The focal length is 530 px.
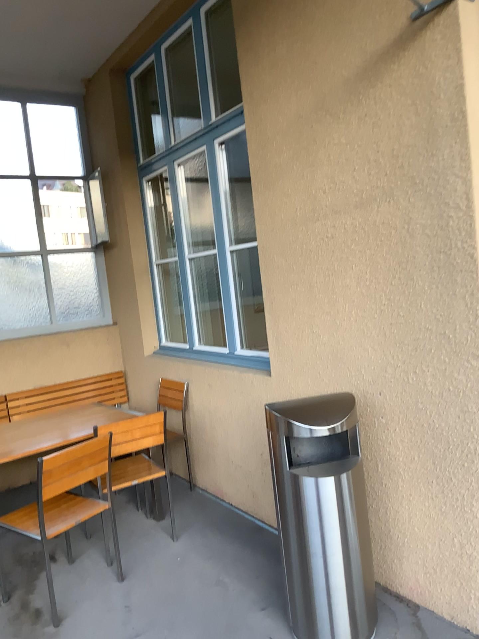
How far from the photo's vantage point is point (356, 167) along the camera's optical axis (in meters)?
2.45

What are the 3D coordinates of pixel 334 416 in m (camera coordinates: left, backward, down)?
(-0.40, -2.19, 0.43)

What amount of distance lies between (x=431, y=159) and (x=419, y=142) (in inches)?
3.8

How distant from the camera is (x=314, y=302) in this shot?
2811 mm

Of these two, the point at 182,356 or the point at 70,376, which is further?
the point at 70,376

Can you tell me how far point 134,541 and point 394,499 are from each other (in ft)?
5.75

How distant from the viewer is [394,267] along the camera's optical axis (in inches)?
92.5

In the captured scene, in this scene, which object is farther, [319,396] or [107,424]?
[107,424]

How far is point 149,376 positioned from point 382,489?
2.65 m

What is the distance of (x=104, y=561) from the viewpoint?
316cm

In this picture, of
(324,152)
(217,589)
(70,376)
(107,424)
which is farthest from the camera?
(70,376)

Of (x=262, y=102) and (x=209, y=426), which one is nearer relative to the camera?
(x=262, y=102)

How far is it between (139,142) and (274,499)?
3492mm

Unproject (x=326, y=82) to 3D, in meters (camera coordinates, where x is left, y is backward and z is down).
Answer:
(-0.42, -2.53, -1.10)

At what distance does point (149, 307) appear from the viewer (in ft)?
15.4

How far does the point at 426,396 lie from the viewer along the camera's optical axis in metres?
2.29

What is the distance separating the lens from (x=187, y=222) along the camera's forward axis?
423 centimetres

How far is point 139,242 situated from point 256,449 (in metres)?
2.25

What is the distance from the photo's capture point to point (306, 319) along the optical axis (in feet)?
9.44

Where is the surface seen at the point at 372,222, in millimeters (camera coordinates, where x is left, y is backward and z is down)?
(-609, -2422, -412)

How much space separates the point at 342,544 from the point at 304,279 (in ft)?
4.31

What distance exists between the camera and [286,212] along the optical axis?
2.89 m

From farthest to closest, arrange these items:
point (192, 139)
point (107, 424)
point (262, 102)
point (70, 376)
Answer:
1. point (70, 376)
2. point (192, 139)
3. point (107, 424)
4. point (262, 102)
